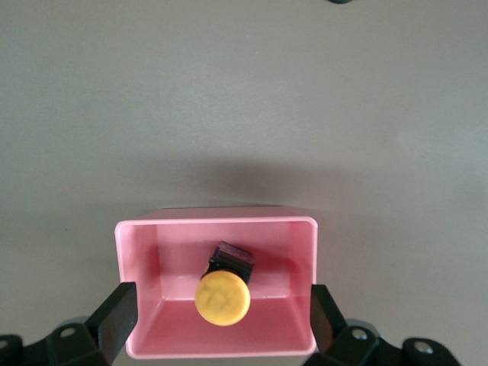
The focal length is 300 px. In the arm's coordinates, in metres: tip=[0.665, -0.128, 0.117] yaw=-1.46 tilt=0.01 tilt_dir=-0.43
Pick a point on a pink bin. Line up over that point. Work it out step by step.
Pink bin: at (166, 245)
Going straight down, the gripper lands at: (232, 233)
Offset right in the picture ≈ -0.064 m
Offset up in the picture ≈ -0.012 m
Picture right, in the arm's axes = (cos(yaw), sin(yaw)) = (cos(-1.46), sin(-1.46)) = (0.111, -0.994)
Picture up, in the arm's axes = (-sin(yaw), cos(yaw)) = (0.994, 0.111)
Move = offset right × picture right + offset up × picture up = -0.064 × (0.111, -0.994) + (-0.012) × (0.994, 0.111) = (-0.019, 0.062) m
New position = tip + move = (0.665, -0.128) + (-0.019, 0.062) = (0.646, -0.066) m
Length of the move = √((-0.019)² + 0.062²) = 0.065 m
Lined up before moving (within 0.02 m)? 0.065 ≥ 0.02, so no
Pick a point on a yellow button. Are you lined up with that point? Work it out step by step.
Yellow button: at (223, 296)
Going straight down, the gripper lands at: (232, 233)
Offset right in the picture ≈ -0.005 m
Offset up in the picture ≈ -0.024 m
Picture right, in the arm's axes = (cos(yaw), sin(yaw)) = (cos(-1.46), sin(-1.46)) = (0.111, -0.994)
Picture up, in the arm's axes = (-sin(yaw), cos(yaw)) = (0.994, 0.111)
Move = offset right × picture right + offset up × picture up = -0.005 × (0.111, -0.994) + (-0.024) × (0.994, 0.111) = (-0.024, 0.002) m
New position = tip + move = (0.665, -0.128) + (-0.024, 0.002) = (0.641, -0.126) m
Length of the move = √((-0.024)² + 0.002²) = 0.024 m
Lined up (within 0.02 m)? 0.024 ≥ 0.02, so no
